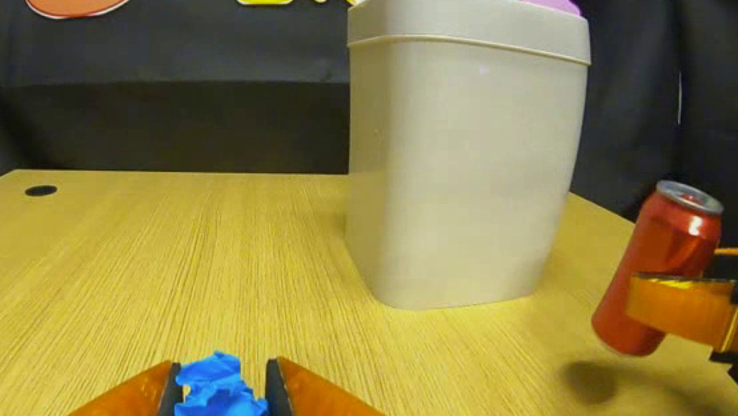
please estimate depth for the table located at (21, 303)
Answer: Maybe 24.1 cm.
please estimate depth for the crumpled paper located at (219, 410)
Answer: Maybe 11.2 cm.
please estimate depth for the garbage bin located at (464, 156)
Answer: Maybe 29.6 cm.
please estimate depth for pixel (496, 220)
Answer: Maybe 32.3 cm.
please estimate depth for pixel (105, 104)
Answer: Maybe 58.1 cm.
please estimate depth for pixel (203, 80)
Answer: Maybe 61.0 cm.
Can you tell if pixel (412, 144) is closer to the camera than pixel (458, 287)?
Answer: yes
